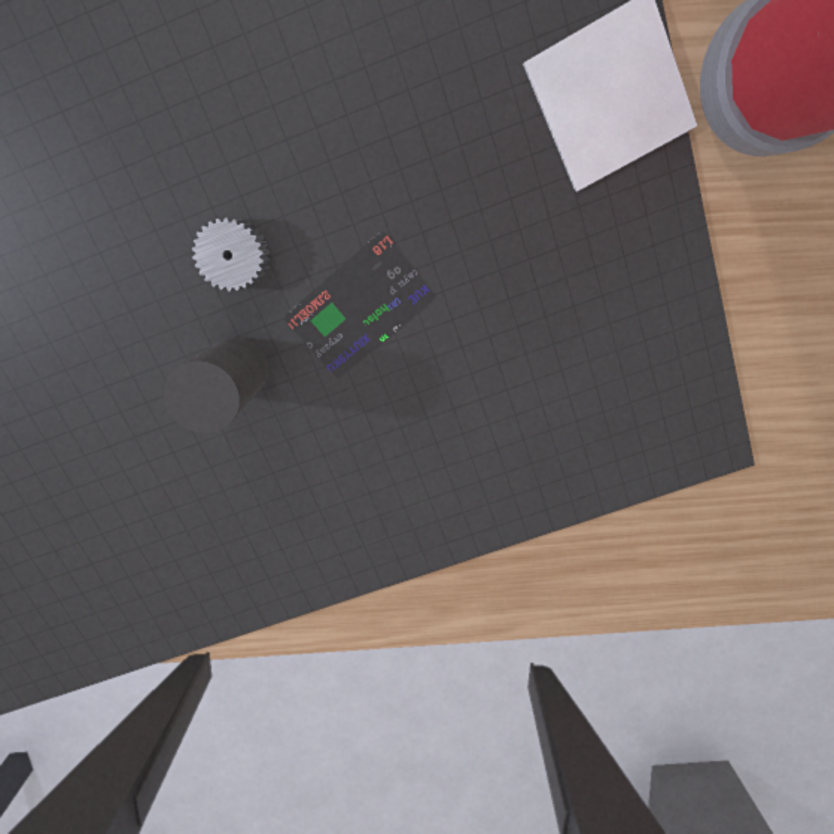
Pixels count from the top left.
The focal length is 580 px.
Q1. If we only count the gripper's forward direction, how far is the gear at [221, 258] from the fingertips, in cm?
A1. Roughly 24.6 cm ahead of the tips.

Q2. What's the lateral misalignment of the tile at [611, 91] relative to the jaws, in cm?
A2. 12.2 cm to the right, more or less.

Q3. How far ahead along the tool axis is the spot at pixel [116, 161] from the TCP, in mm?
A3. Close to 265 mm.

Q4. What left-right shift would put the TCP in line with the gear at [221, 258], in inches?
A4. Around 4.3 in to the left.

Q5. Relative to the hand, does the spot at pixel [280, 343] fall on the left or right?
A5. left

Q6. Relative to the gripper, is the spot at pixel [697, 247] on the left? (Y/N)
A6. N

